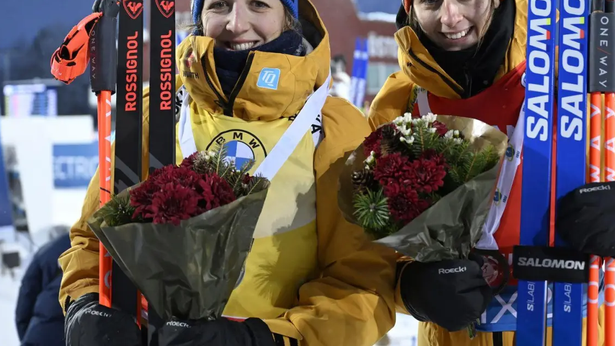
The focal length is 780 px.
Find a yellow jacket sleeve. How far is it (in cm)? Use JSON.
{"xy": [85, 238], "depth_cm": 144.7}
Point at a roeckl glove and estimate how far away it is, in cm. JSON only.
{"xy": [218, 333], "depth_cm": 117.5}
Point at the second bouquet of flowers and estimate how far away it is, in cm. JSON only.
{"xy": [184, 233], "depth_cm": 108.8}
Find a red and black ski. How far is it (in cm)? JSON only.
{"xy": [164, 38], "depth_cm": 146.3}
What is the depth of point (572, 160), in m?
1.388
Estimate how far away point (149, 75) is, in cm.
147.4
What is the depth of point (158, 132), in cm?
142.8
